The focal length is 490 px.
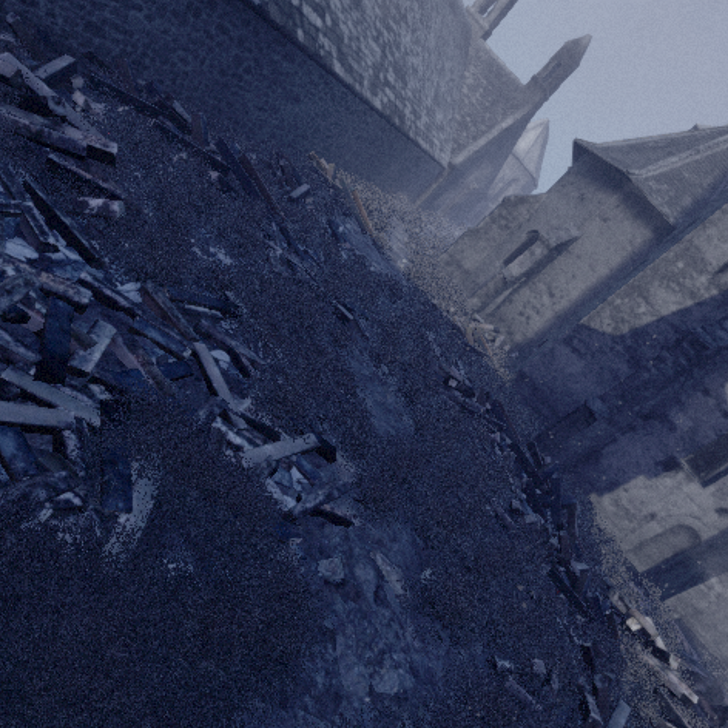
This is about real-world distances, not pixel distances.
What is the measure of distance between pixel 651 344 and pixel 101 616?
1577cm

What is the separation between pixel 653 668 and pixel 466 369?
8.22 m

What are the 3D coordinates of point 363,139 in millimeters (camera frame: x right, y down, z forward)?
(-16, -8205, 19258)

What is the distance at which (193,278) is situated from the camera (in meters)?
7.07

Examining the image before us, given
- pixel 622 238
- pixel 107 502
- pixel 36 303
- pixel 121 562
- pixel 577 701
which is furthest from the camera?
pixel 622 238

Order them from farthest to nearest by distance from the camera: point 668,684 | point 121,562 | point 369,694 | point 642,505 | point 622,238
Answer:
1. point 622,238
2. point 642,505
3. point 668,684
4. point 369,694
5. point 121,562

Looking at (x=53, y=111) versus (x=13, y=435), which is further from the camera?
(x=53, y=111)

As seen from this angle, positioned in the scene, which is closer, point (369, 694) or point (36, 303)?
point (369, 694)

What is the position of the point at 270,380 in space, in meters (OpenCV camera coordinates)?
(-1.23, 0.24, 6.56)

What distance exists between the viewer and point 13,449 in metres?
3.78

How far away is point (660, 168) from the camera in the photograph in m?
17.9

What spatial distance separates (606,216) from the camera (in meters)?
18.4

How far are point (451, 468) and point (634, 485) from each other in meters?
7.85

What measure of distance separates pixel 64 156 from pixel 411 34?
18.3 metres

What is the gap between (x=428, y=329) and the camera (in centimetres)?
1393

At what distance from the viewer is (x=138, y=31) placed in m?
9.64

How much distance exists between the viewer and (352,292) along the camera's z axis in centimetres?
1127

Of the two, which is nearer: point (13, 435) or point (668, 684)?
point (13, 435)

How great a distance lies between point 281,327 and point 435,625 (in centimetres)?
471

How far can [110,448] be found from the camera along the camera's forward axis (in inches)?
168

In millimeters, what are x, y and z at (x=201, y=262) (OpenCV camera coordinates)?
(-2358, -1424, 7384)

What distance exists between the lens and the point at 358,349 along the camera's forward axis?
31.2 ft

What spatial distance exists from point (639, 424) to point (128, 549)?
13.2 metres
